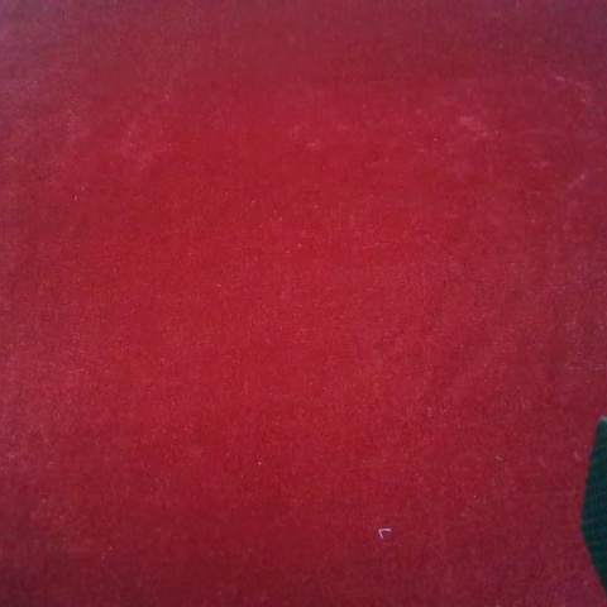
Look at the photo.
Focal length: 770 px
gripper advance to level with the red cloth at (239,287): 12 inches.
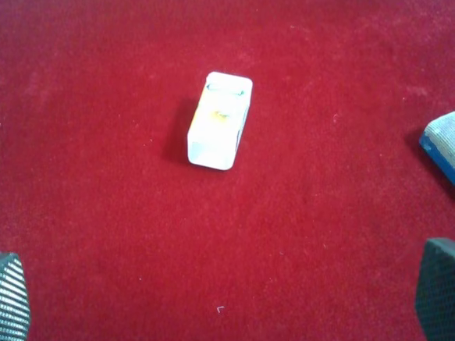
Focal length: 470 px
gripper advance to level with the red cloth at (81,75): 15 inches.
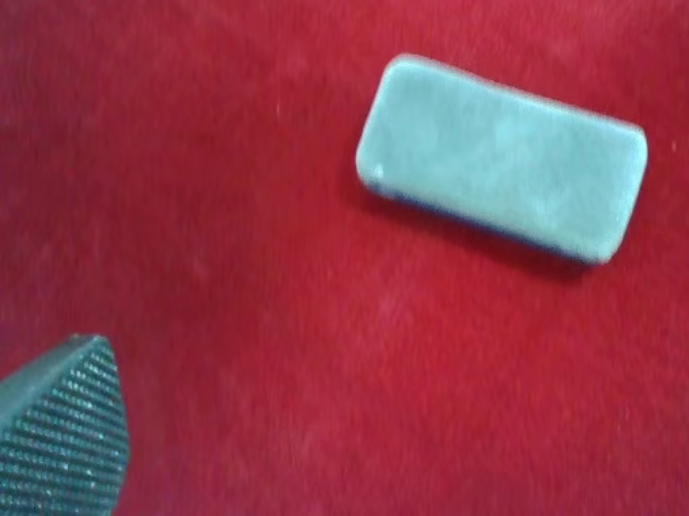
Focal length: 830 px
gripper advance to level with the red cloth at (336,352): 7 inches.
